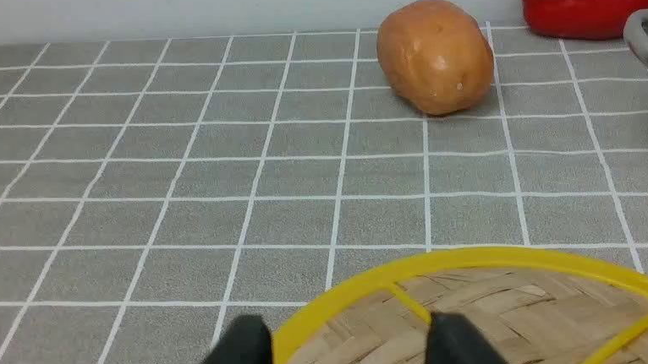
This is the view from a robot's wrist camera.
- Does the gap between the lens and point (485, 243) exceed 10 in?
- Yes
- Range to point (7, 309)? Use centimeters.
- 35.9 cm
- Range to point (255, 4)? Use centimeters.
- 57.5 cm
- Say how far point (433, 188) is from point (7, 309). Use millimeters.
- 218 mm
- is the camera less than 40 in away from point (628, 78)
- Yes
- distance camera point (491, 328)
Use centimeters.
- 28.2 cm
